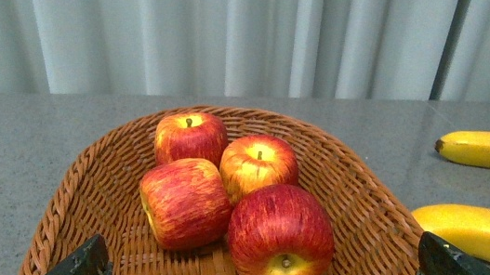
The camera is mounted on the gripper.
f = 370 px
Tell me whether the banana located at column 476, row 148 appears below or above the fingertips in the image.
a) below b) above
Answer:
b) above
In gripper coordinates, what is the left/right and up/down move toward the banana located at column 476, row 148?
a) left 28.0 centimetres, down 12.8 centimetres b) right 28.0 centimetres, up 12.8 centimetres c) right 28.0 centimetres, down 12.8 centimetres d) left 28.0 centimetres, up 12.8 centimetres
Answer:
c) right 28.0 centimetres, down 12.8 centimetres
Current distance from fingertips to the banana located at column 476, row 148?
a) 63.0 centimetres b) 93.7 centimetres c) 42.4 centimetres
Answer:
c) 42.4 centimetres
